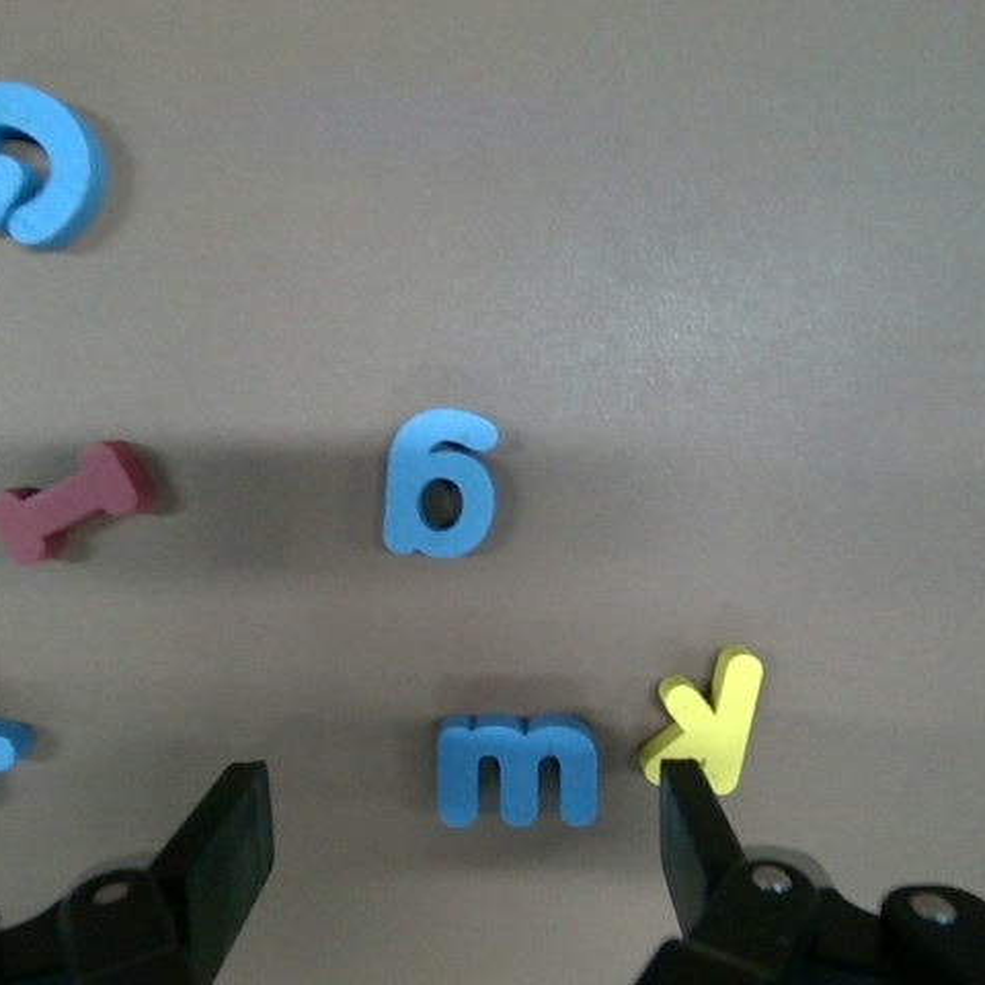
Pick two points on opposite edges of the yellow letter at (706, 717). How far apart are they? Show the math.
Real size ~ 2.0 cm
Opposite edges: (666, 709), (752, 728)
Apparent size = sqrt((752 - 666)**2 + (728 - 709)**2) = 88 px
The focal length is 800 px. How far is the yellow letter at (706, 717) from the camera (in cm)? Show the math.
Depth = focal length * real size / apparent size = 800 * 2.0 / 88 = 18.2 cm
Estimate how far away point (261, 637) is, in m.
0.183
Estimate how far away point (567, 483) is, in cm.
18.0
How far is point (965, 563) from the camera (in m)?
0.184
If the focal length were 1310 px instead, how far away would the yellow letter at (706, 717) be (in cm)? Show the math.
Depth = focal length * real size / apparent size = 1310 * 2.0 / 88 = 29.8 cm
